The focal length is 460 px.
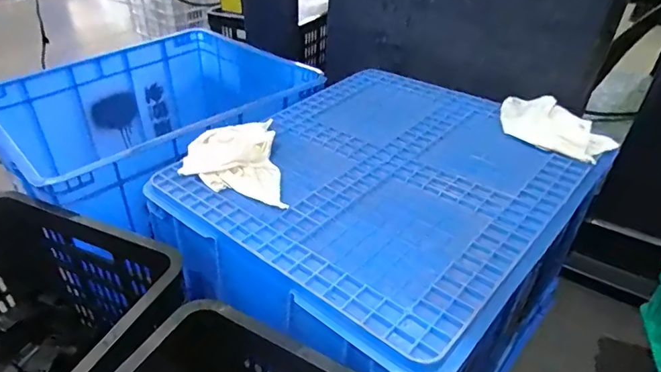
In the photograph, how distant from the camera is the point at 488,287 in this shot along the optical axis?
0.49m

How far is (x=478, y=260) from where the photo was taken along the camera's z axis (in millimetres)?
525

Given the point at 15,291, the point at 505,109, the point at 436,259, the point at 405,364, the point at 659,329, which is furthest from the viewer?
the point at 505,109

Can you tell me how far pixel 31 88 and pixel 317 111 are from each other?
58.4 cm

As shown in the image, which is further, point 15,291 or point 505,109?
point 505,109

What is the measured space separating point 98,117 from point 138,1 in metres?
0.79

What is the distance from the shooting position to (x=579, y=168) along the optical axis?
67.6cm

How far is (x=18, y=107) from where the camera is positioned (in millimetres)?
864

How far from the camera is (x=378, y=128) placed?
2.480ft

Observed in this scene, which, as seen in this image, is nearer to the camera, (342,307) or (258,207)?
(342,307)

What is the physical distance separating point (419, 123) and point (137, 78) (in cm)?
67.1

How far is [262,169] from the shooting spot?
0.64 m

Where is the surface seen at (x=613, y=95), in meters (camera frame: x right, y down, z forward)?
(0.680, -0.219, 1.258)

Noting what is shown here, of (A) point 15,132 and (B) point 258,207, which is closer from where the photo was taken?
(B) point 258,207

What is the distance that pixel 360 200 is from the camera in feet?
2.01

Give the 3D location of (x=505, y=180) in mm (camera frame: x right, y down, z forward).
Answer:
(226, -6, 652)

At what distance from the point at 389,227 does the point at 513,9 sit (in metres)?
0.46

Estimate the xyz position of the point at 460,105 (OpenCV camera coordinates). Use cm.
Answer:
(21.3, -13.4, 82.3)

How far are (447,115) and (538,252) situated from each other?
308 mm

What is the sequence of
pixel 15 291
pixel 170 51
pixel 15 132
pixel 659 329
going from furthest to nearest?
pixel 170 51, pixel 15 132, pixel 15 291, pixel 659 329

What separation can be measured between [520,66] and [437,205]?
35.4cm

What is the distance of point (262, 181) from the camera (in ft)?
2.04

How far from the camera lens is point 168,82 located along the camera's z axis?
111.6cm
